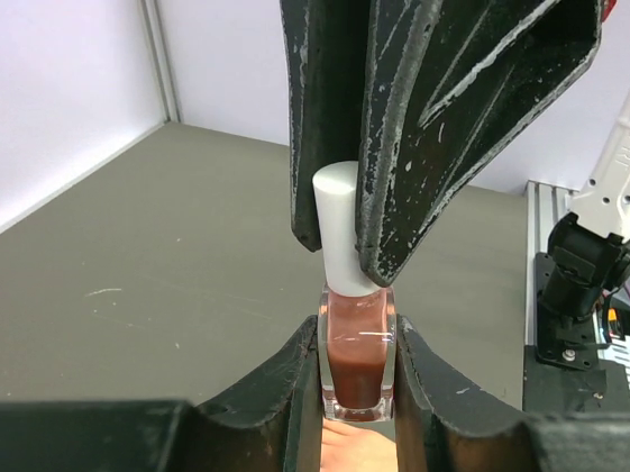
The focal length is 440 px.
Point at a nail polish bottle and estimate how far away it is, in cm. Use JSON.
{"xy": [356, 315], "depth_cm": 11.3}
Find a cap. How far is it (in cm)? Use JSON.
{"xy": [336, 180], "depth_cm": 9.9}
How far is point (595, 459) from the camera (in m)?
0.031
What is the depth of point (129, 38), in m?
0.772
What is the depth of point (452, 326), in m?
0.534
